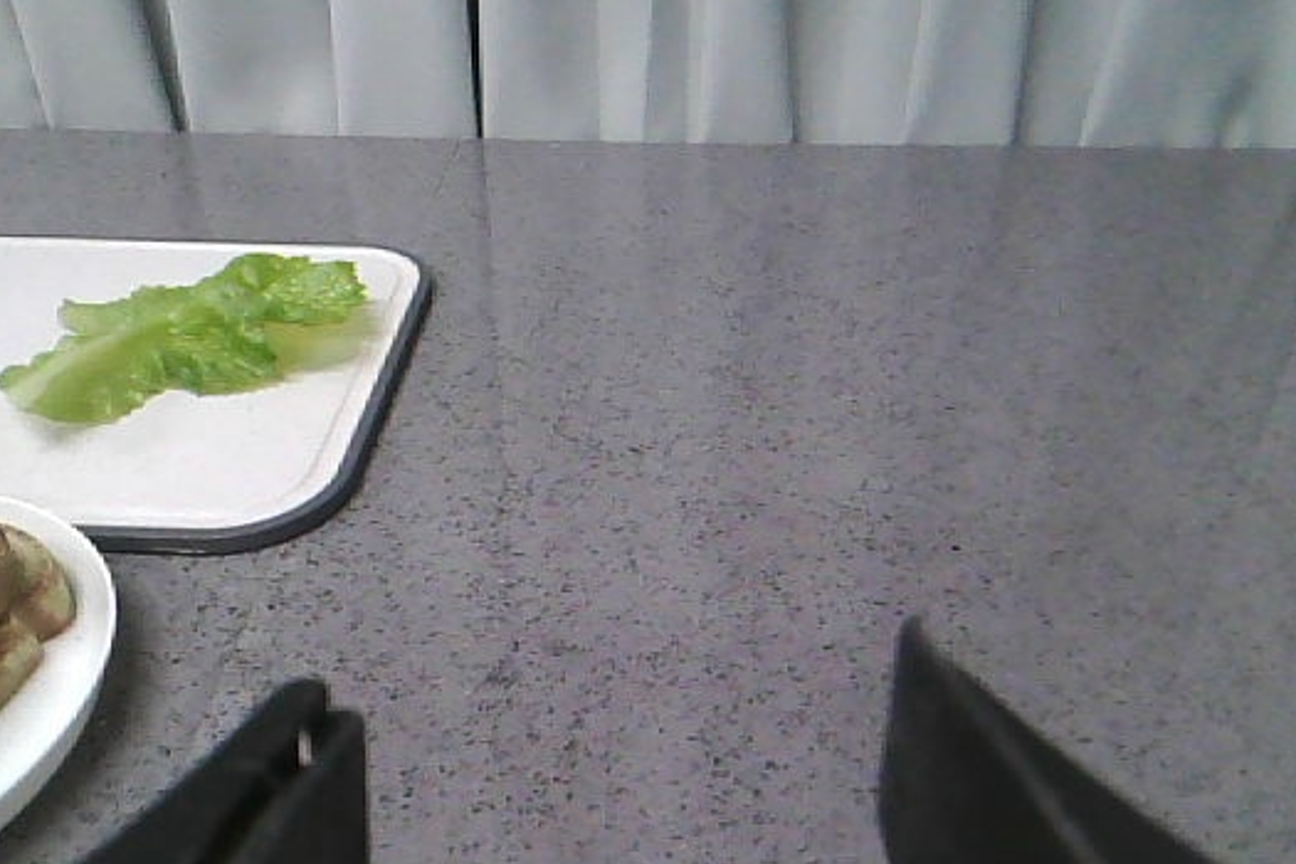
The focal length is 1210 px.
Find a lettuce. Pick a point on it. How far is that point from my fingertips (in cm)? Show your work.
Where the fingertips would meet: at (623, 759), depth ≈ 11.7 cm
Lettuce: at (230, 332), depth ≈ 51.1 cm
Forward = object depth - fingertip depth = 51.1 - 11.7 = 39.4 cm
Right of the fingertips ≈ -15.5 cm
Down from the fingertips ≈ -7.1 cm
Straight-line distance = √(forward² + right² + down²) = √(39.4² + (-15.5)² + (-7.1)²) = 42.9 cm
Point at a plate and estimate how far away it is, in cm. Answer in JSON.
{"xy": [38, 726], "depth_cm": 34.2}
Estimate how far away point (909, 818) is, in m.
0.11
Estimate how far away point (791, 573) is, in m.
0.41
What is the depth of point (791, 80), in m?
0.76
